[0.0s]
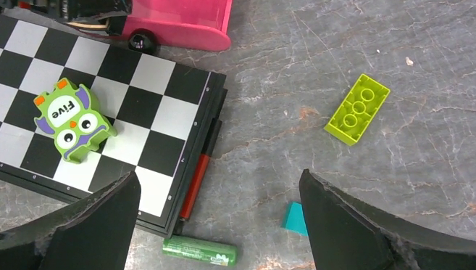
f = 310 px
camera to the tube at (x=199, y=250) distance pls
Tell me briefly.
27.8 centimeters, roughly.
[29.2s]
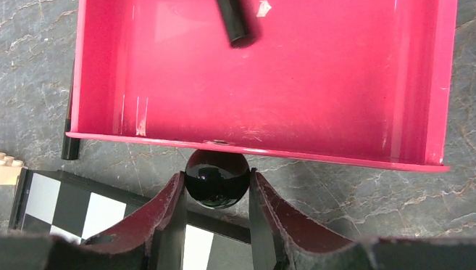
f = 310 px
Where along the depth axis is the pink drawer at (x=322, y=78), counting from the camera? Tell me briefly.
16.2 centimeters from the camera.
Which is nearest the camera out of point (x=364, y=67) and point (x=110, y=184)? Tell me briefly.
The closer one is point (x=364, y=67).
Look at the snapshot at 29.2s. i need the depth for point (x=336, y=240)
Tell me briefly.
Looks like 7.1 centimeters.
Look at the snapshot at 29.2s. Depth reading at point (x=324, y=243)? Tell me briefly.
7.0 centimeters from the camera.
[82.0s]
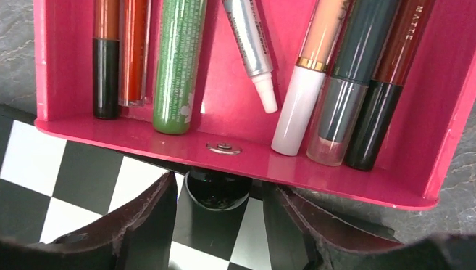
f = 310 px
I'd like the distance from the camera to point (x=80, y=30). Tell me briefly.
About 14.6 centimeters.
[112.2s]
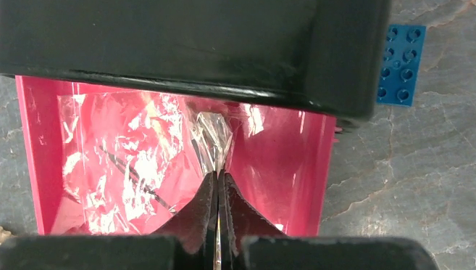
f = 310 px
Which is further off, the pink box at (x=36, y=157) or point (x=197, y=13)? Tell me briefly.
That's the pink box at (x=36, y=157).
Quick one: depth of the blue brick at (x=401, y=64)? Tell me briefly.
Around 25.6 centimeters.
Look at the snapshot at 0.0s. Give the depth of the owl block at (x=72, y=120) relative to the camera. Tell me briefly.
About 27.0 centimeters.
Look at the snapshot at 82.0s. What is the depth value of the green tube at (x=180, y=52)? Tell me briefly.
Around 13.7 centimeters.
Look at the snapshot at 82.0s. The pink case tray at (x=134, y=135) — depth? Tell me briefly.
About 13.8 centimeters.
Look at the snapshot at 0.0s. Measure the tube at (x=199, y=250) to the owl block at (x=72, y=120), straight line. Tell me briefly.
About 16.2 centimeters, straight-line.
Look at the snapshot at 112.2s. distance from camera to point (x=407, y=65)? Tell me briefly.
25.5 centimeters or so.
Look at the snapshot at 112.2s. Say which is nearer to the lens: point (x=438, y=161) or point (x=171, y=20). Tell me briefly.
That's point (x=171, y=20).
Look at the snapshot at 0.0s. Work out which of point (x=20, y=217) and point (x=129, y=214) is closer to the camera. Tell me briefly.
Point (x=129, y=214) is nearer.
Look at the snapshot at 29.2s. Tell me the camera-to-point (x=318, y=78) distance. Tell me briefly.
Roughly 16.2 centimeters.
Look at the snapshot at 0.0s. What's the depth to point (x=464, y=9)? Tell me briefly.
The depth is 35.9 centimeters.
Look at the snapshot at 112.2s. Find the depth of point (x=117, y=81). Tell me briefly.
About 12.5 centimeters from the camera.
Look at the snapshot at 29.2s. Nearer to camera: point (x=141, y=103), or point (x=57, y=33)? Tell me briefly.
Point (x=141, y=103) sits closer.
